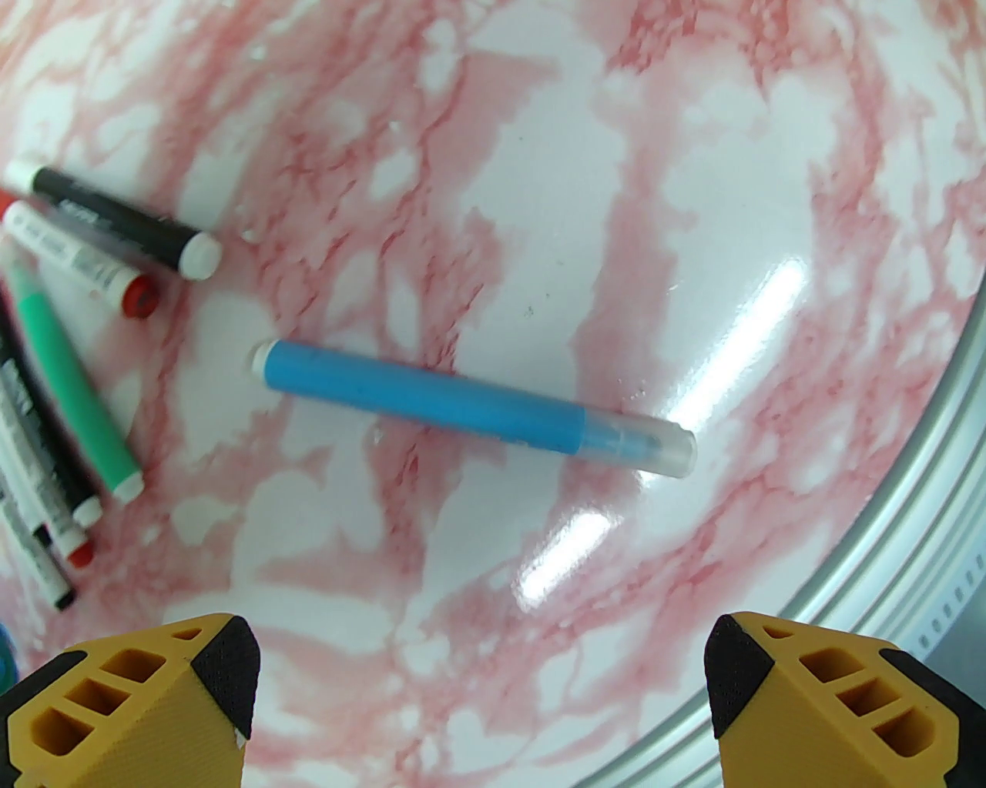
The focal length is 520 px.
### If this image loads line by line from the bottom up, which of the green pen at pixel (70, 385) or the white cap at pixel (202, 257) appears on screen first?
the green pen

### Compared with the left side of the image, does the right side show more or less of the white cap at pixel (202, 257)?
less

### To grab the black pen at pixel (106, 225), should the gripper head left or right in the camera's view?
left

### Taking x to grow rightward, would the offset dx = x_centre - x_object for the white cap at pixel (202, 257) be negative or positive?
positive

### Which of the white cap at pixel (202, 257) or the green pen at pixel (70, 385) has the larger y coordinate if y increases downward in the image?
the green pen

